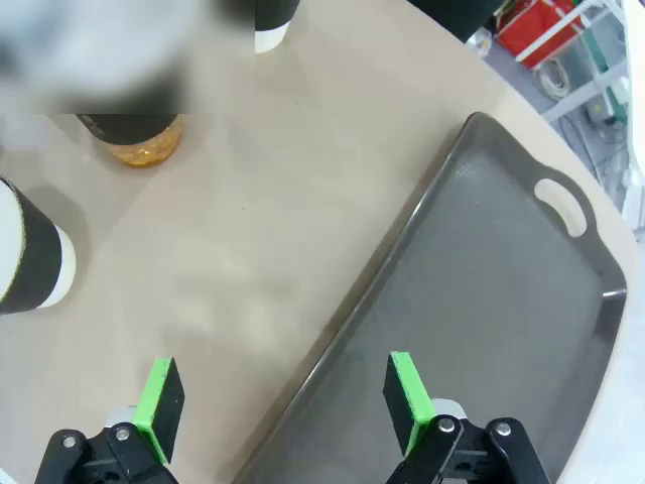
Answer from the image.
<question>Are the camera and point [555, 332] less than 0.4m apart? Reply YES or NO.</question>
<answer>YES</answer>
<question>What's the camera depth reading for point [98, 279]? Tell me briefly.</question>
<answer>About 0.217m from the camera.</answer>
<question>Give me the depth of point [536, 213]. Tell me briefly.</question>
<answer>Depth: 0.324m.</answer>
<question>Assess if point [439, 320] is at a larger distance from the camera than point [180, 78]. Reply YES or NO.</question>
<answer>YES</answer>
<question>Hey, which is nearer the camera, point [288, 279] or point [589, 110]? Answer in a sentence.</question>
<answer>Point [288, 279] is closest.</answer>
